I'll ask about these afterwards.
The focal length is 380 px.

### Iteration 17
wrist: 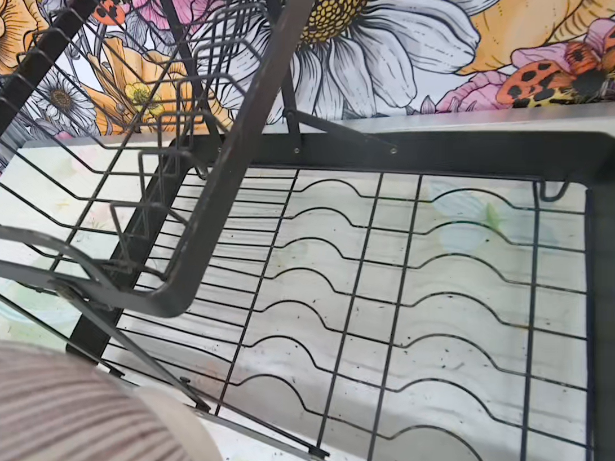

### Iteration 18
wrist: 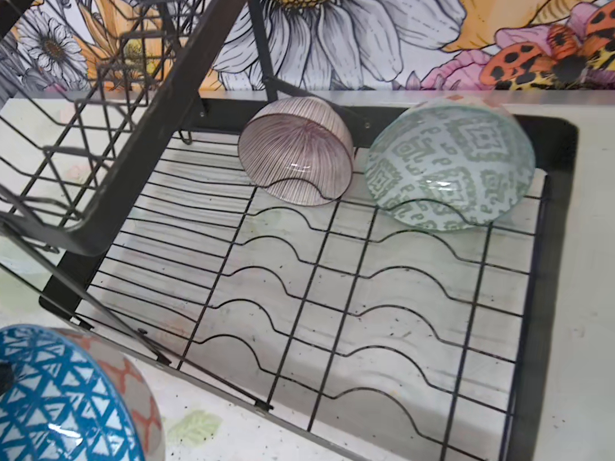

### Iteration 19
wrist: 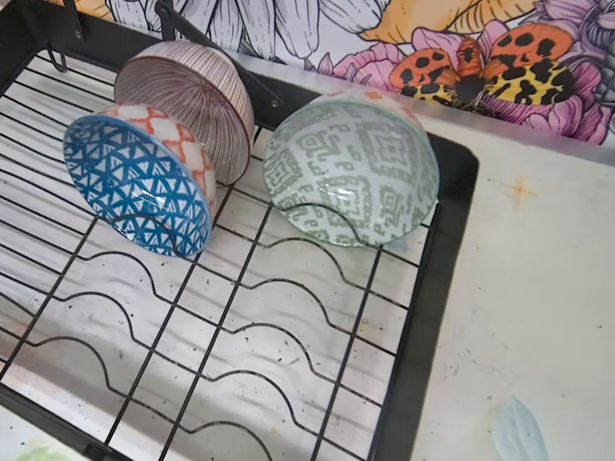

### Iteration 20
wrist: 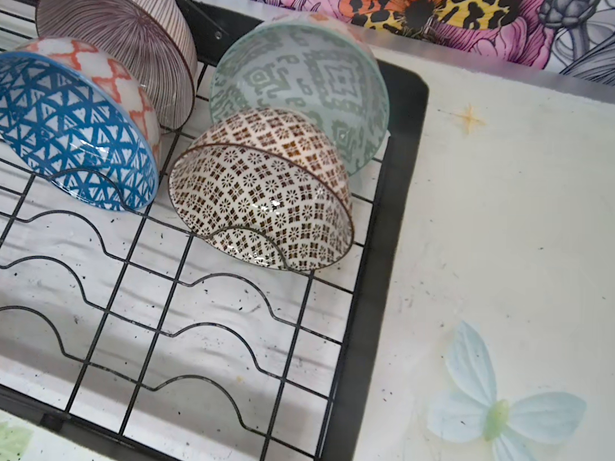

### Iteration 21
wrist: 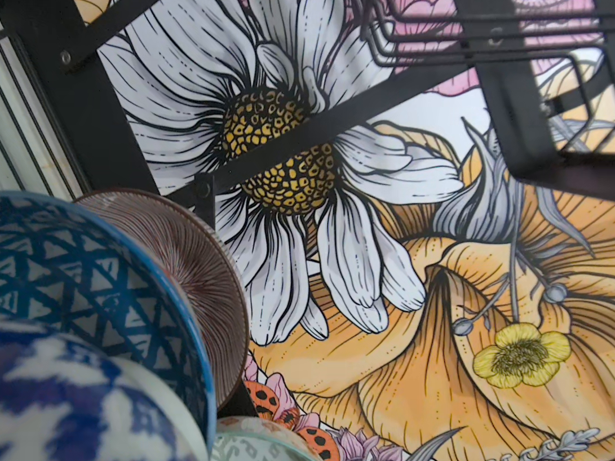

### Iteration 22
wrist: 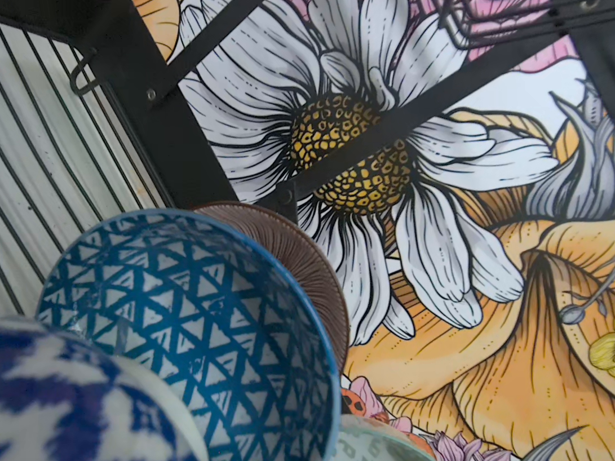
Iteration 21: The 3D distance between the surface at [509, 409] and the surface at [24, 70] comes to 45 centimeters.
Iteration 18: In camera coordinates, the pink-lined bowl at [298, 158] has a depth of 43 centimeters.
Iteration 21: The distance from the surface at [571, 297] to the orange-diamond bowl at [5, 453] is 38 centimeters.
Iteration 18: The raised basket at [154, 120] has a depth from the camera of 16 centimeters.
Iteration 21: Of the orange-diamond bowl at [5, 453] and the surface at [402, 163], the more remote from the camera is the surface at [402, 163].
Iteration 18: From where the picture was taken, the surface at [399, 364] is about 34 centimeters away.
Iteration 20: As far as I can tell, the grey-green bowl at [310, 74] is 30 centimeters from the camera.
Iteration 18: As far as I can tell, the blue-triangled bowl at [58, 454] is 17 centimeters from the camera.
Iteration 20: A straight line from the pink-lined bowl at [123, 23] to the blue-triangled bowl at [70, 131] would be 8 centimeters long.
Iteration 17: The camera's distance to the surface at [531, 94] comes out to 50 centimeters.
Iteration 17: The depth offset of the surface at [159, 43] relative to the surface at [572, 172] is 11 centimeters.
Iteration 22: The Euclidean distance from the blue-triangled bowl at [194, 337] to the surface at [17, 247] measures 9 centimeters.
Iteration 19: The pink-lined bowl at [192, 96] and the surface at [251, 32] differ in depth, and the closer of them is the pink-lined bowl at [192, 96].
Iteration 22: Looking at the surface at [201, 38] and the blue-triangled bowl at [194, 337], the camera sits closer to the blue-triangled bowl at [194, 337].
